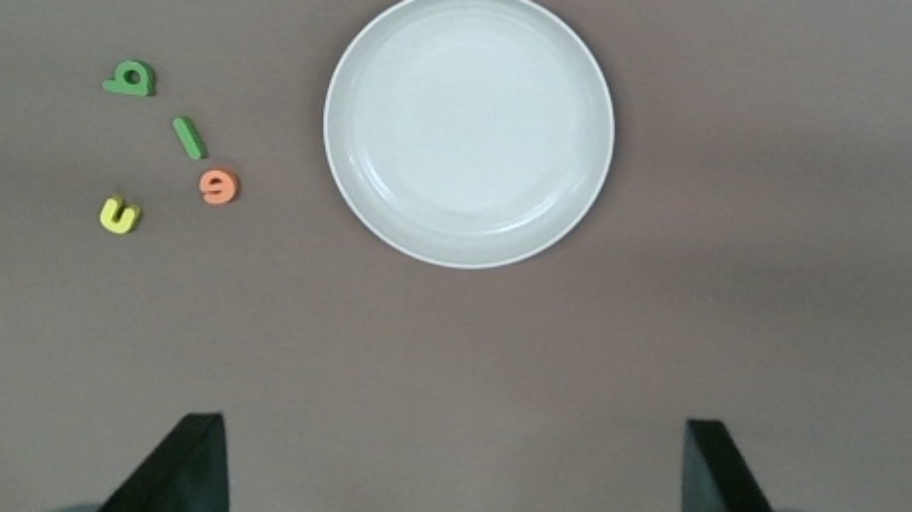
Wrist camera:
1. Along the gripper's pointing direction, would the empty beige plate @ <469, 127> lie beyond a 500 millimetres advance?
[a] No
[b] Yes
[a] No
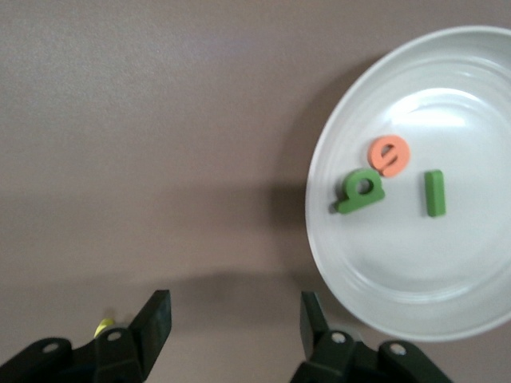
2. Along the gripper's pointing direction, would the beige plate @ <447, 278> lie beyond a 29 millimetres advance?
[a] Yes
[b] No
[a] Yes
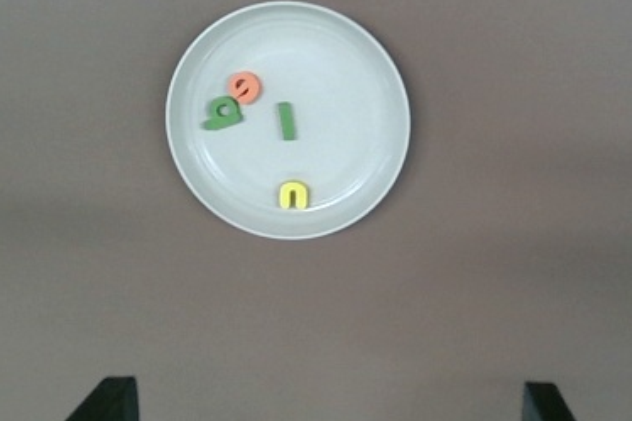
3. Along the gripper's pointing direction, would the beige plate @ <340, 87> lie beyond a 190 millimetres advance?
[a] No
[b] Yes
[b] Yes
